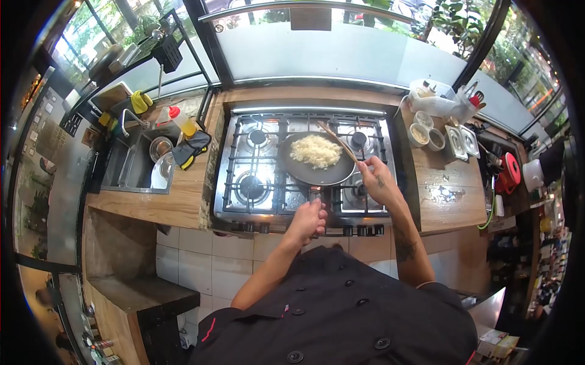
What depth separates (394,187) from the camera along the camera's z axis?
1.276 ft

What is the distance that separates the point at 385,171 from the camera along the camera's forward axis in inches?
15.93

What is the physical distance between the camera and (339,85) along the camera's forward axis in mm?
788

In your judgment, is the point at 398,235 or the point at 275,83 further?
the point at 275,83

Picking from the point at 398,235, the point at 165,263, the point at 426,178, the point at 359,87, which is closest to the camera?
the point at 398,235

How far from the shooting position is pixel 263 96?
33.14 inches

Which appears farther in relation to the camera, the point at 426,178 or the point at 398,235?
the point at 426,178

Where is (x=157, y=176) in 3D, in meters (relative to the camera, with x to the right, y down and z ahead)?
(-0.774, -0.049, 0.891)

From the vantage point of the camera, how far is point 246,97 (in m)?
0.849

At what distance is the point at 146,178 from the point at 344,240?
4.956 ft

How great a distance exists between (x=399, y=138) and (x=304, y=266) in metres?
0.771

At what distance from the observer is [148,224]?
154.4cm

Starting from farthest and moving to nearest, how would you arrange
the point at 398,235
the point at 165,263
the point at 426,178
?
the point at 165,263, the point at 426,178, the point at 398,235

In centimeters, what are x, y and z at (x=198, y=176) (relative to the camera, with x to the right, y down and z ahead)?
(-39.4, -3.6, 73.6)

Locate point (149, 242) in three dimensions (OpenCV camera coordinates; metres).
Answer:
(-1.614, 0.661, 1.616)

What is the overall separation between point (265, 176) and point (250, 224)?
8.69 inches

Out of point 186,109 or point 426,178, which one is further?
point 186,109

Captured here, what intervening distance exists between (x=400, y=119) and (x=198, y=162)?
993 millimetres

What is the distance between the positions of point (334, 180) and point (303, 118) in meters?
0.356

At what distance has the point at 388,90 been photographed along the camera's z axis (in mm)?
759

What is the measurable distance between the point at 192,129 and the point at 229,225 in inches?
20.55

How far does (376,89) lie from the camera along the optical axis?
0.772 m

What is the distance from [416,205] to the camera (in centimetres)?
65.7
